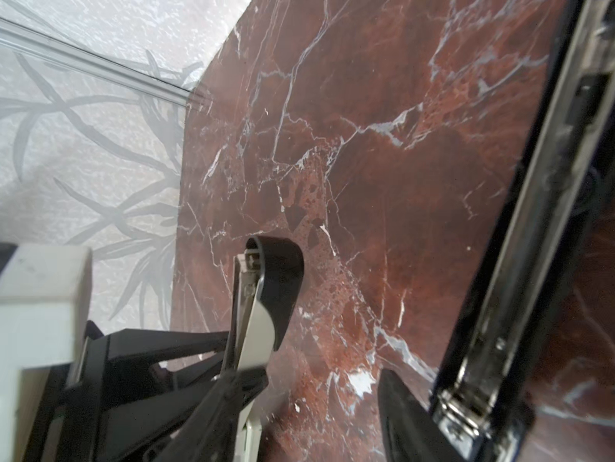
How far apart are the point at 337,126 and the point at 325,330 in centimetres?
14.2

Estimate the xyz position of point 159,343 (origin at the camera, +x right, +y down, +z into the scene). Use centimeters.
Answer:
(-8.5, 6.1, 14.8)

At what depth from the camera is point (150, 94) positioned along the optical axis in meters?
0.606

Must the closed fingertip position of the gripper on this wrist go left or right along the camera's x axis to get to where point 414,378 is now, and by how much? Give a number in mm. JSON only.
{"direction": "right", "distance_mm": 58}

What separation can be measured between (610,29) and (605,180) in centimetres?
3.9

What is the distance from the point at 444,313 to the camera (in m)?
0.127

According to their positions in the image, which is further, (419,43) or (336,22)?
(336,22)

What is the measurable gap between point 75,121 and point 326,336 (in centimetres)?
68.2

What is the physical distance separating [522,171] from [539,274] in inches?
1.25

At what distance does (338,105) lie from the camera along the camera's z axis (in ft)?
0.646

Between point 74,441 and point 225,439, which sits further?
point 74,441

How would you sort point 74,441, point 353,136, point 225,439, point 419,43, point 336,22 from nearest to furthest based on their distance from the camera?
point 225,439
point 74,441
point 419,43
point 353,136
point 336,22

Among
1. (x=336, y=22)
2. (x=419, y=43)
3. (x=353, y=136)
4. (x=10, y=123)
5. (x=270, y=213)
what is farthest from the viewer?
(x=10, y=123)

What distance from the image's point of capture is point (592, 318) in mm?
90

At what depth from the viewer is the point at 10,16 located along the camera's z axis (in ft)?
1.483

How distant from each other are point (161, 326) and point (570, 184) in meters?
0.775

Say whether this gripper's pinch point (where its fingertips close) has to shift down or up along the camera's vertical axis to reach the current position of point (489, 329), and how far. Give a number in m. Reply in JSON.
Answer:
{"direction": "up", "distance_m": 0.019}

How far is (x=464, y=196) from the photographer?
12.4 centimetres

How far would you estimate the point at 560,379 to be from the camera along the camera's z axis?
0.094 m

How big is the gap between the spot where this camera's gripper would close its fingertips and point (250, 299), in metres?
0.046

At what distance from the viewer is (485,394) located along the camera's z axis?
90mm

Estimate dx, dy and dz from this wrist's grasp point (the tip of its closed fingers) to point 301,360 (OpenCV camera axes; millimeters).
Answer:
(-4, 48, 117)

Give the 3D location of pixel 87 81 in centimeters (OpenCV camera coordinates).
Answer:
(-47.3, -29.9, 55.5)

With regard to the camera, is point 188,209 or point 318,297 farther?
point 188,209

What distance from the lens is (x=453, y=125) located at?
130 mm

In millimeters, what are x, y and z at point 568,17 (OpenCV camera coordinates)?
(81, -62, 81)

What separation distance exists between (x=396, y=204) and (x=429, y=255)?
0.111 ft
